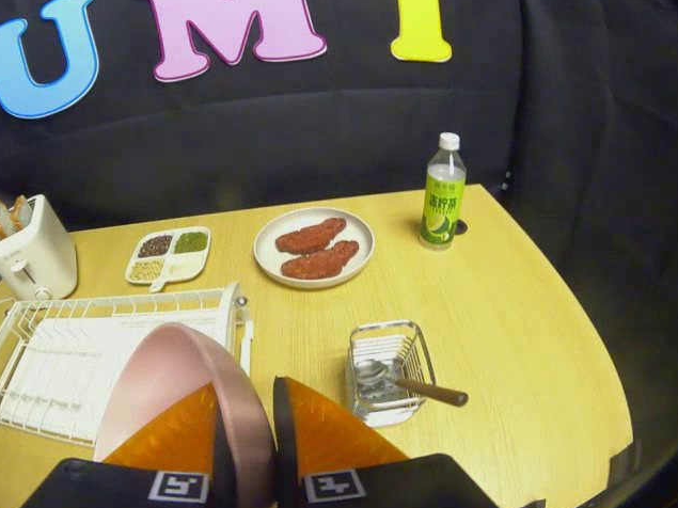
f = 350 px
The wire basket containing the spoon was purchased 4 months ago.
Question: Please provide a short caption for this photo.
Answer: Gripper holding pink dishware above a kitchen-style table

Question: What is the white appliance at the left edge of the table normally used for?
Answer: Toasting bread

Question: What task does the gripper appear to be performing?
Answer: The gripper appears to be holding and moving a pink, rounded piece of dishware near a white wire rack.

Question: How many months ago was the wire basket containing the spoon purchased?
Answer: The wire basket was purchased 4 months ago.

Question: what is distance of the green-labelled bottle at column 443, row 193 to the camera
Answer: 49.4cm.

